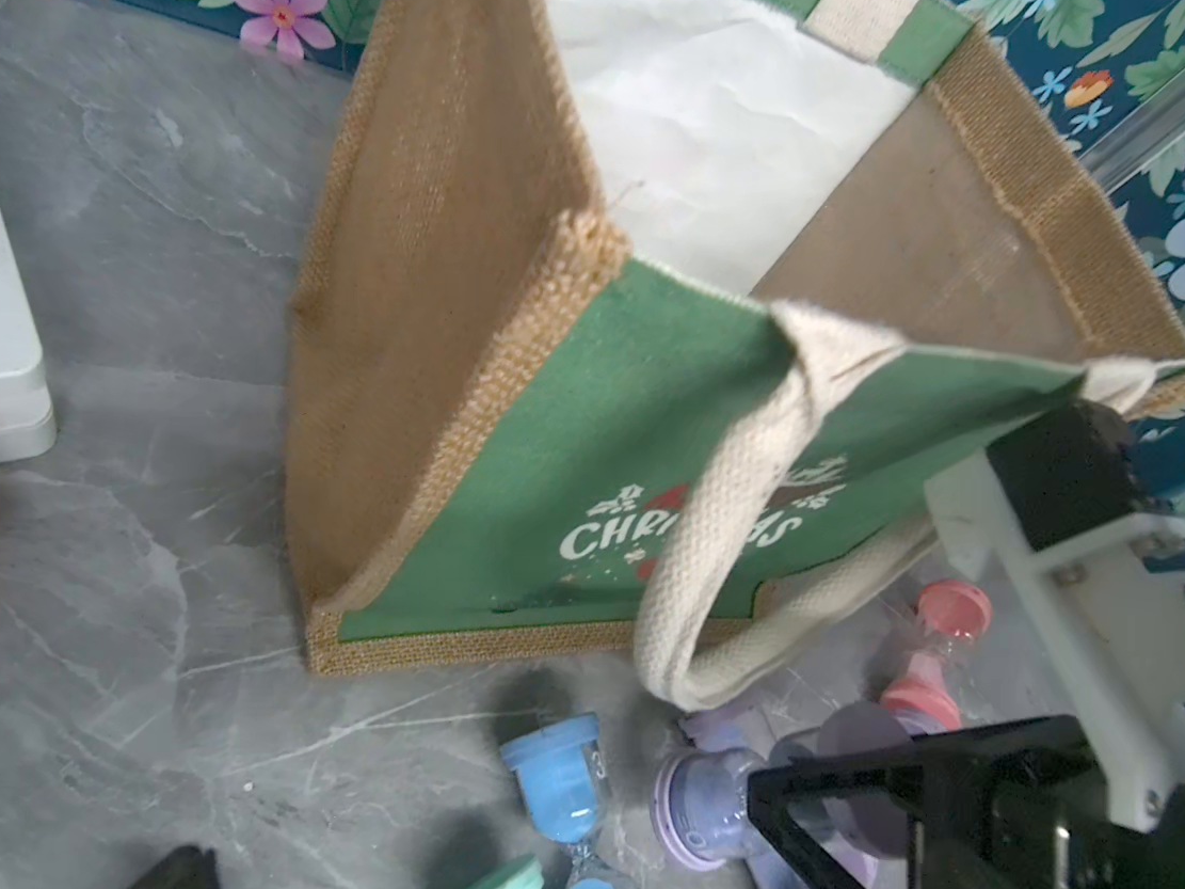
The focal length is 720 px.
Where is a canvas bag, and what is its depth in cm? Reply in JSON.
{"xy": [583, 414], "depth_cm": 16.0}
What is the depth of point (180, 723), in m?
0.27
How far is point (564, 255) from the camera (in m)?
0.11
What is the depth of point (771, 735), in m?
0.39
